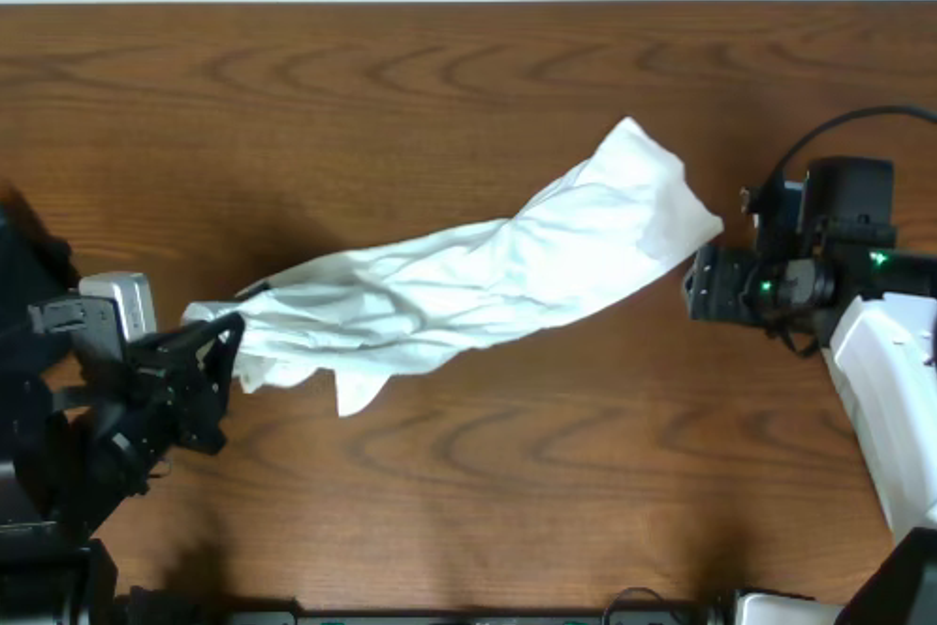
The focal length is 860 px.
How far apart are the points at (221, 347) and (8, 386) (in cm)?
17.9
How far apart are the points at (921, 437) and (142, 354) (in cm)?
47.1
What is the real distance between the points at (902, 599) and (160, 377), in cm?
43.0
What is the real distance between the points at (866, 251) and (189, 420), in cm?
46.3
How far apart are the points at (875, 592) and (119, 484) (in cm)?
43.4
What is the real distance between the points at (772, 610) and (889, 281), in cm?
25.7
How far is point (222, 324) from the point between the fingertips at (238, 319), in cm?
2.3
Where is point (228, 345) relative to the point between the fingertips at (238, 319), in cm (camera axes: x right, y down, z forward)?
-0.4, 1.9, -1.3
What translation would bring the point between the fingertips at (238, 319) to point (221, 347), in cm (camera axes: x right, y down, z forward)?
-1.1, 2.1, -0.8
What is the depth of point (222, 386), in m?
0.606
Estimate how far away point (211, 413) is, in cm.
59.1
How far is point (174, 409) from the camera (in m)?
0.551
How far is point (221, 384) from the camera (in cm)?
60.5
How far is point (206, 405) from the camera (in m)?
0.586
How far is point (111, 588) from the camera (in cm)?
50.3
